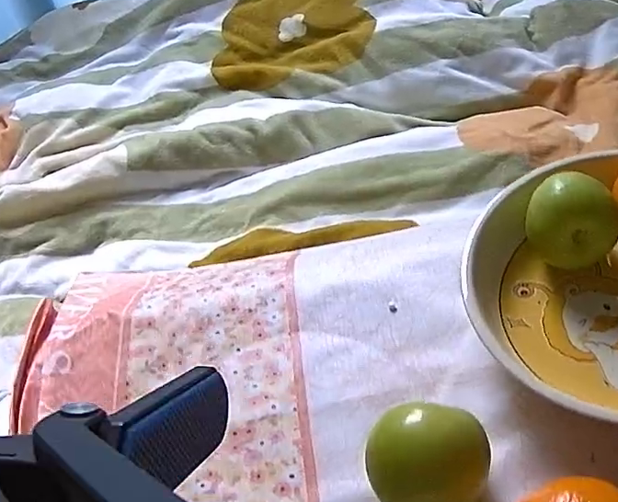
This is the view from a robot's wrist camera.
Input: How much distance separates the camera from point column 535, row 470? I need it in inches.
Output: 11.7in
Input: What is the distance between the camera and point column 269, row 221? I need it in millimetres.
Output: 772mm
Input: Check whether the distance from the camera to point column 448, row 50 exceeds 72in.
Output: no
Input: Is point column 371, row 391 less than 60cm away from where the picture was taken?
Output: yes
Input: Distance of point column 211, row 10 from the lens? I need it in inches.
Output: 43.4in
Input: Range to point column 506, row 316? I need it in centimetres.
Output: 35.7cm
